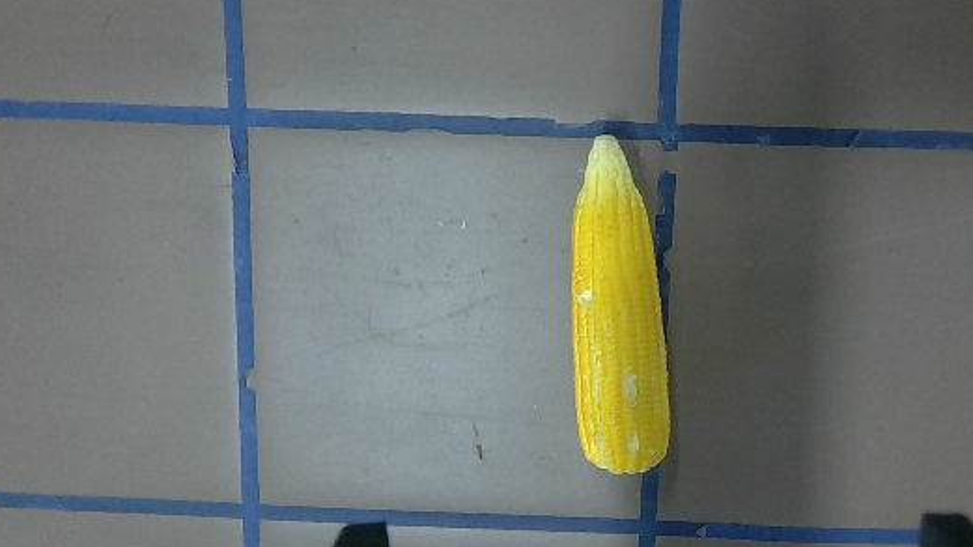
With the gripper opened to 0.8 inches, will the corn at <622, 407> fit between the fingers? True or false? False
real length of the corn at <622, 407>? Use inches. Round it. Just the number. 7
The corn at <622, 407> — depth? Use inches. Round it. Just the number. 18
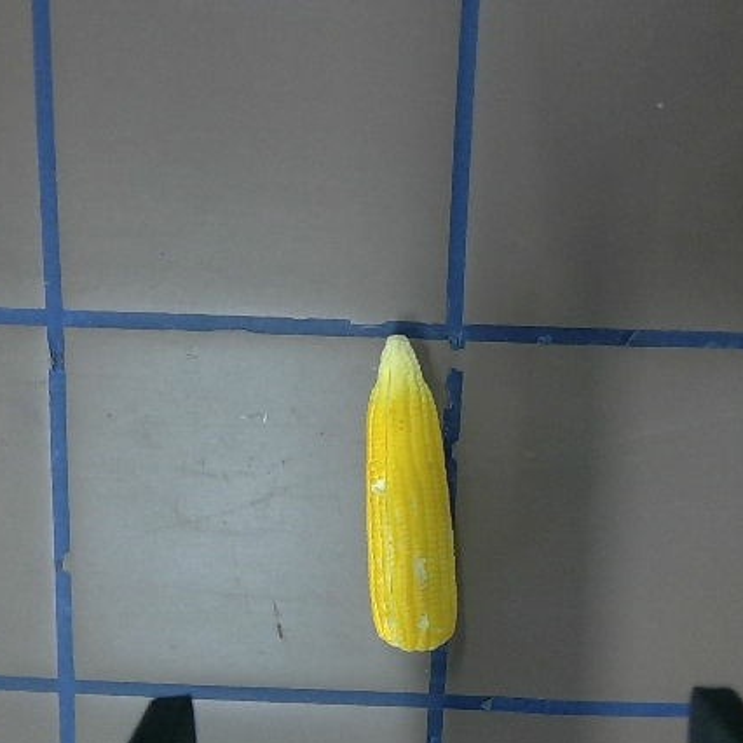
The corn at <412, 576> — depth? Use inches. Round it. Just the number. 18
